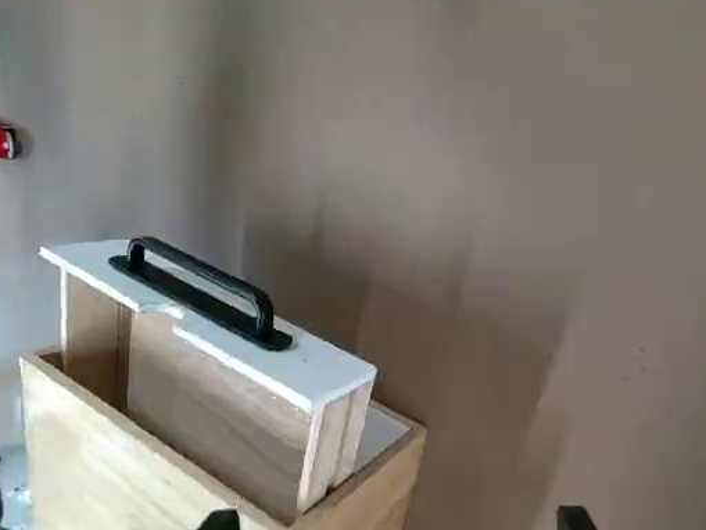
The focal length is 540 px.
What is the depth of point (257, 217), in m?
0.604
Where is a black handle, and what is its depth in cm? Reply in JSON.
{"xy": [257, 329], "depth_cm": 41.7}
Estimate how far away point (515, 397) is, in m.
0.501
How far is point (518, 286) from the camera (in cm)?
47.4
